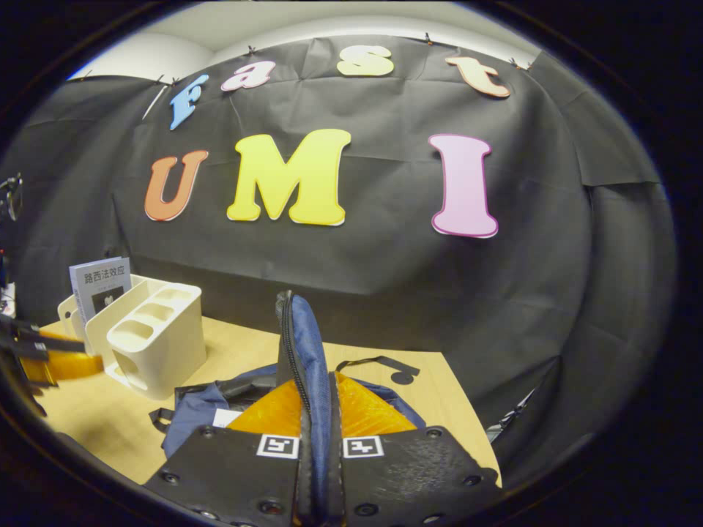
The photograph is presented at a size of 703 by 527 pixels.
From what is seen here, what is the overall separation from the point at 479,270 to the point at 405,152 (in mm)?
374

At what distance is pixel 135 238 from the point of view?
698 millimetres

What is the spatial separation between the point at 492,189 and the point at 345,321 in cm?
53.9

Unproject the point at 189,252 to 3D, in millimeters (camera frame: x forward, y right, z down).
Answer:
(646, -513, -55)

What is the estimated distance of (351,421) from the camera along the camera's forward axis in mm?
79

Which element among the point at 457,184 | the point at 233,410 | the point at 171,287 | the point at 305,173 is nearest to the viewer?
the point at 233,410

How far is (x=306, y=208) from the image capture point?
591mm

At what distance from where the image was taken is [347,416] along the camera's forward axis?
8.3 cm

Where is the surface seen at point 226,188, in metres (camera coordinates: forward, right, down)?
(0.622, -0.361, -0.267)

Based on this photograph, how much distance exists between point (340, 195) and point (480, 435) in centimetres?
67.3

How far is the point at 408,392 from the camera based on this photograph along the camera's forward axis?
1.437 feet

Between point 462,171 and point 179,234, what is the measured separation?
86.0cm

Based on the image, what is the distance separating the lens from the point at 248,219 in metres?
0.616

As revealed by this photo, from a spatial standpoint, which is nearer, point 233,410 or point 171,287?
point 233,410

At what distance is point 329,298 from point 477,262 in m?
0.385

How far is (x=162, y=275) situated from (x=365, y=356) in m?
0.757

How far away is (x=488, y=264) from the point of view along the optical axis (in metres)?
0.530

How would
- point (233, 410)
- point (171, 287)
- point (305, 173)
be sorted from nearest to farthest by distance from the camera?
1. point (233, 410)
2. point (171, 287)
3. point (305, 173)

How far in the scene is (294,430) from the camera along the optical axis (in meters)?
0.070

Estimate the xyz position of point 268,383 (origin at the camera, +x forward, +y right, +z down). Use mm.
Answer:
(342, -136, 230)

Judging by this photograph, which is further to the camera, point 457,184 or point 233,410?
point 457,184

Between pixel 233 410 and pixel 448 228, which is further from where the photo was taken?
pixel 448 228

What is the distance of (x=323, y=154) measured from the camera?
0.577 metres
